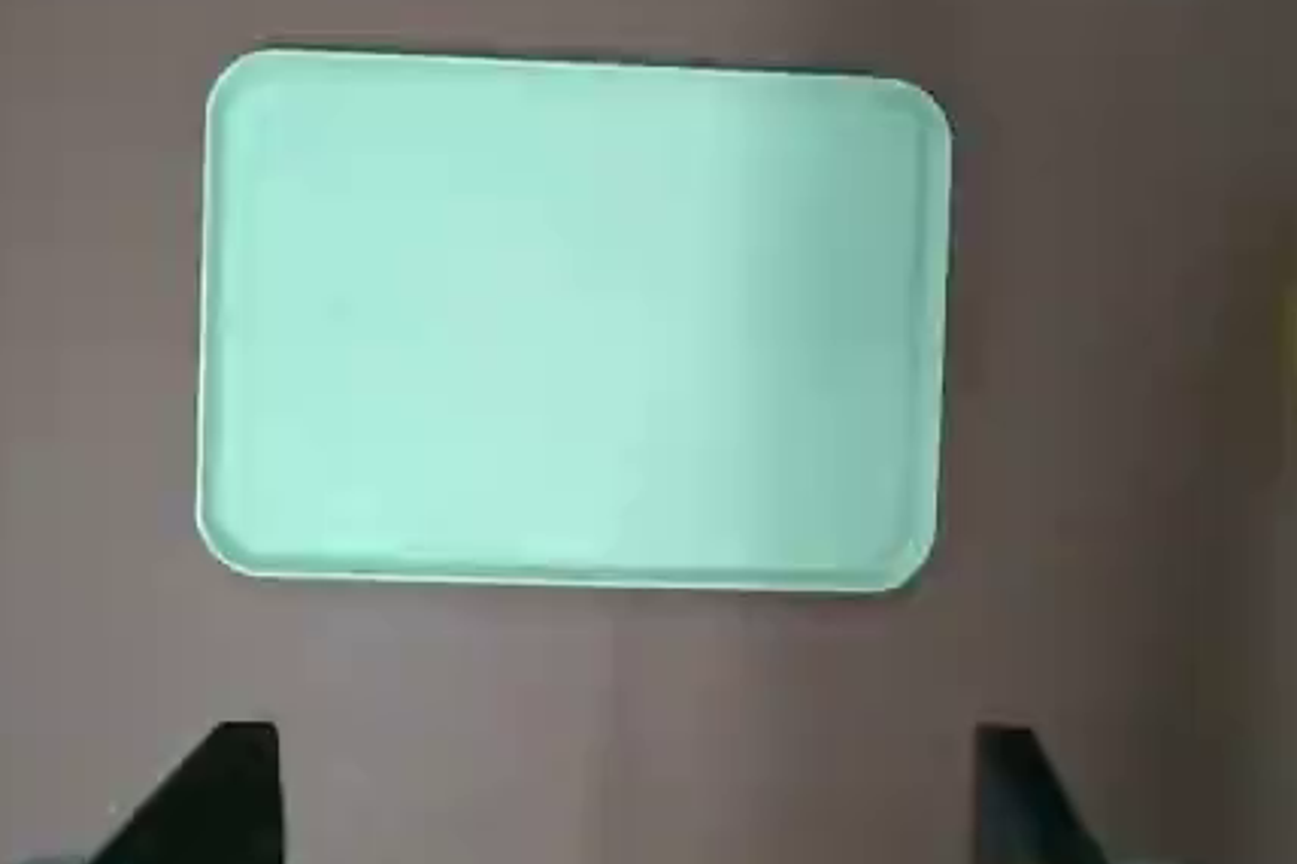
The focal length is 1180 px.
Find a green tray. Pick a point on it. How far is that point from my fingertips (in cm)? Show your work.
Where the fingertips would meet: at (633, 744), depth ≈ 15.6 cm
Green tray: at (553, 322), depth ≈ 61.7 cm
Ahead = object depth - fingertip depth = 61.7 - 15.6 = 46.1 cm
Right of the fingertips ≈ -6.7 cm
Down from the fingertips ≈ -7.1 cm
Straight-line distance = sqrt(ahead^2 + right^2 + down^2) = sqrt(46.1^2 + (-6.7)^2 + (-7.1)^2) = 47.1 cm
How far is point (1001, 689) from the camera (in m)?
0.634
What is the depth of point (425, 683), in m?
0.618
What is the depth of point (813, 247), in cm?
62.4
